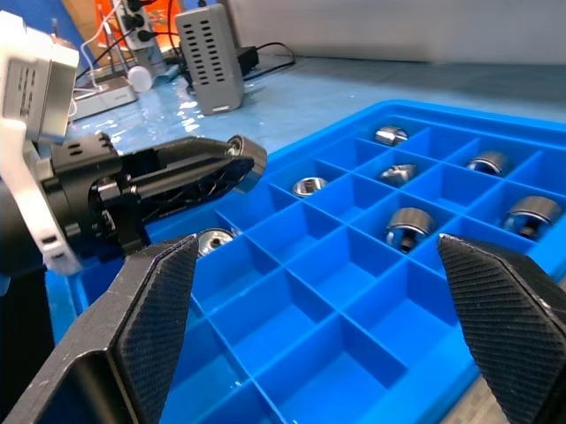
Prompt: Which is the far one, point [243, 171] or point [210, 82]?
(A) point [243, 171] (B) point [210, 82]
Response: B

Prompt: distance from camera to point [190, 144]?
(A) 9.7 centimeters (B) 20.1 centimeters
Response: B

Prompt: Estimate the distance between the camera and point [419, 314].
(A) 31.3 centimeters (B) 48.4 centimeters (C) 20.2 centimeters
Response: C

Prompt: what depth is point [549, 382] at
(A) 6.1 centimeters (B) 11.6 centimeters
Response: A

Prompt: is the camera less than 40 centimeters away from point [73, 221]
(A) Yes (B) No
Response: A

